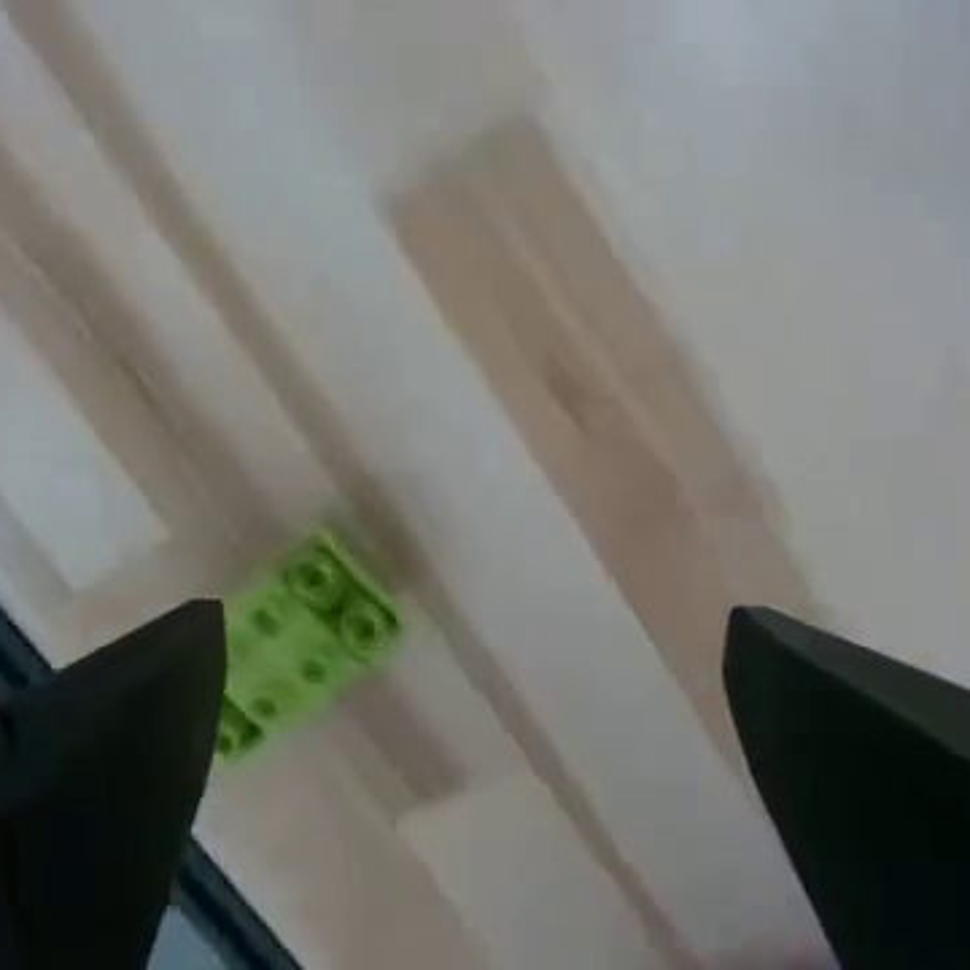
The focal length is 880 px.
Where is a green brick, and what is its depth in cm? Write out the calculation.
Location: (303, 639)
Opposite edges: (239, 593), (325, 704)
Size in the image = √((325 - 239)² + (704 - 593)²) = 140 px
Physical size ≈ 3.5 cm
Depth = focal length × physical size / size in the image = 880 × 3.5 / 140 = 22.0 cm
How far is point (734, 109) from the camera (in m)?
0.177
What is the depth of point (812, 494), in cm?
20.0
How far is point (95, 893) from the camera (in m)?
0.073
